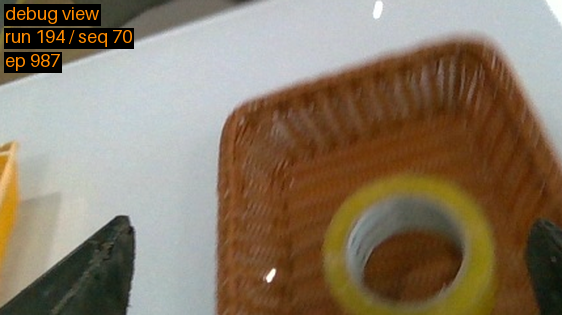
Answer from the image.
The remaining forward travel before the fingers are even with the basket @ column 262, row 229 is 24.7 cm.
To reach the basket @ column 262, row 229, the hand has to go left.
